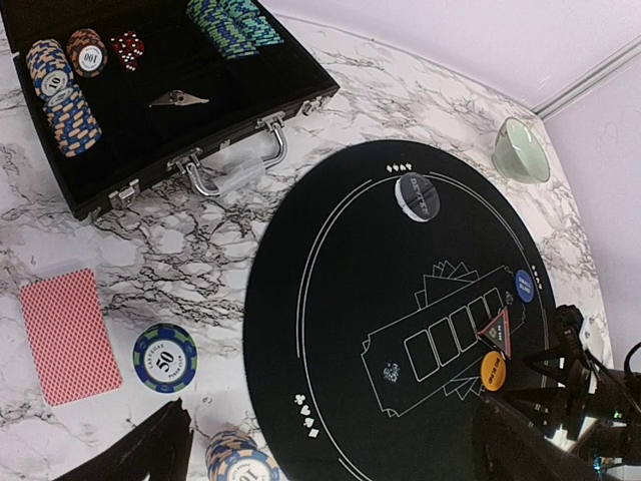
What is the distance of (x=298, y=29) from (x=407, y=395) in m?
0.478

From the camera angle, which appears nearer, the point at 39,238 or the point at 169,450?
the point at 169,450

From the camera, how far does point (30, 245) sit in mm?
201

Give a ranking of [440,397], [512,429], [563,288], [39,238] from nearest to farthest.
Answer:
[512,429] → [39,238] → [440,397] → [563,288]

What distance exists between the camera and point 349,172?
35.6 cm

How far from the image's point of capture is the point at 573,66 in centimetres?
57.3

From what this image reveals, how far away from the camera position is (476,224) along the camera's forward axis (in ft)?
1.395

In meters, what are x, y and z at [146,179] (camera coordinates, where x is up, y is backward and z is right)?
(0.054, -0.243, -0.145)

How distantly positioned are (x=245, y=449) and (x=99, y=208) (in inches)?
8.05

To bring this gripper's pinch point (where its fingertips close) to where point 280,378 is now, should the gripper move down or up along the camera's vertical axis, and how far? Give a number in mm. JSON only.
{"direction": "down", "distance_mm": 53}

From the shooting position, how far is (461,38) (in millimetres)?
508

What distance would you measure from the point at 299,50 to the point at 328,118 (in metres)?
0.090

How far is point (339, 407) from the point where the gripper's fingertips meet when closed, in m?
0.197

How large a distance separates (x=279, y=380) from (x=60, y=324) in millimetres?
176

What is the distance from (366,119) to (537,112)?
0.630 metres

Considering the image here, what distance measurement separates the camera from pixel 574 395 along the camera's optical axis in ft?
0.855

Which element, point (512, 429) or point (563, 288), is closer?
point (512, 429)

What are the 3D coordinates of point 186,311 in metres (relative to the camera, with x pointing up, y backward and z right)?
(-0.050, -0.246, -0.109)

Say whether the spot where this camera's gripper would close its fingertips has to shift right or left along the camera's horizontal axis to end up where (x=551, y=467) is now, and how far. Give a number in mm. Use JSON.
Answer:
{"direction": "right", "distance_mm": 48}

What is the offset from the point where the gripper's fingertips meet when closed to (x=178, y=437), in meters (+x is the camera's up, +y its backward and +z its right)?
(-0.004, 0.008, -0.046)

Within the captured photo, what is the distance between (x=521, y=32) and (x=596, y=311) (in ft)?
1.922

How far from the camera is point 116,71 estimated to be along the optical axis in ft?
0.851

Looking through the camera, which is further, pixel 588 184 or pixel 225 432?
pixel 588 184

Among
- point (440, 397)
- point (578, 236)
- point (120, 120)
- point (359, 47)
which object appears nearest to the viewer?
point (120, 120)

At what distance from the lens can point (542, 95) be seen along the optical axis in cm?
67.9

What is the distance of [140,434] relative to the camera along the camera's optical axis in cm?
6.9

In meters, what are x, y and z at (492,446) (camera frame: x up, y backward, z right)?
(-0.056, -0.077, 0.047)
